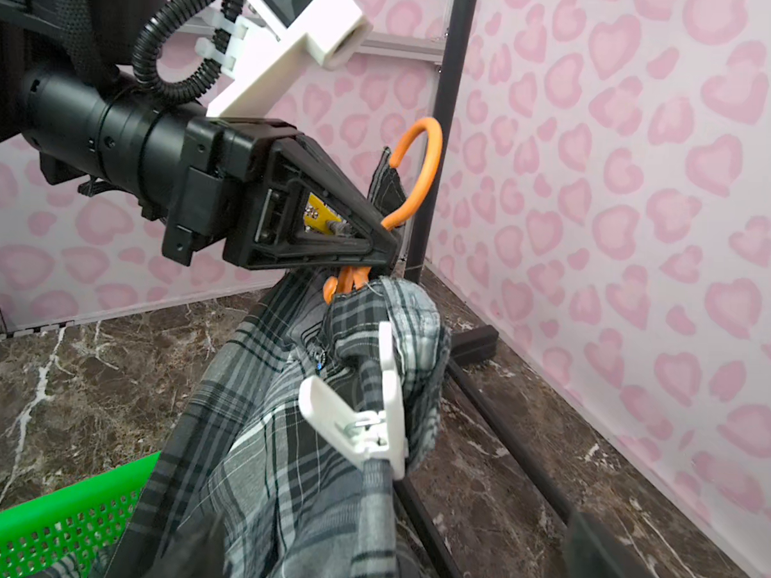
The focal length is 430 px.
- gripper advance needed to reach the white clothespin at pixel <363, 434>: 47 mm
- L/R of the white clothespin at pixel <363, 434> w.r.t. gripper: Left
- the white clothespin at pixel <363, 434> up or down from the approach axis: Down
